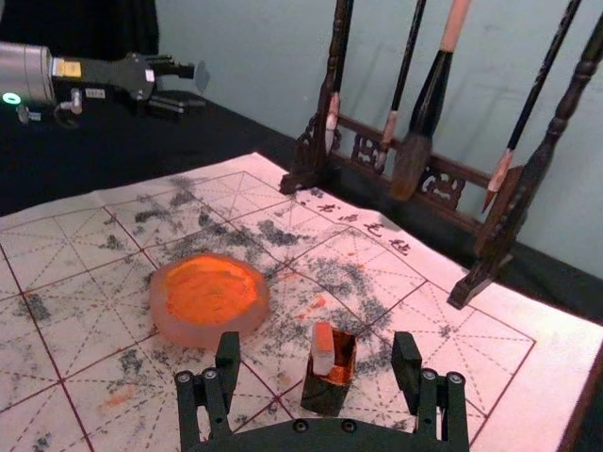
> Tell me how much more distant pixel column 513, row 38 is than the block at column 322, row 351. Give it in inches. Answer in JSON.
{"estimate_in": 8.0}
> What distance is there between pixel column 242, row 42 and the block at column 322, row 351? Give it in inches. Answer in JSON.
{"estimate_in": 26.3}
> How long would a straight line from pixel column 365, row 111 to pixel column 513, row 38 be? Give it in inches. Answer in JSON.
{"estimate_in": 8.2}
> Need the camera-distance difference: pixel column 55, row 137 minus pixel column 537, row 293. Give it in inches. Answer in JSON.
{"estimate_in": 7.6}
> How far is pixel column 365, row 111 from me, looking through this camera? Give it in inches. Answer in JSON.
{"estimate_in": 21.8}
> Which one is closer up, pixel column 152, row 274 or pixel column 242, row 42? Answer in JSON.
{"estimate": "pixel column 152, row 274"}
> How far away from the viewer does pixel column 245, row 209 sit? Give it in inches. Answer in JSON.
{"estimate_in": 17.4}
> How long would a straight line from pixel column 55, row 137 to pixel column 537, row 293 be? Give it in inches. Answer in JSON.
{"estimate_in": 25.8}
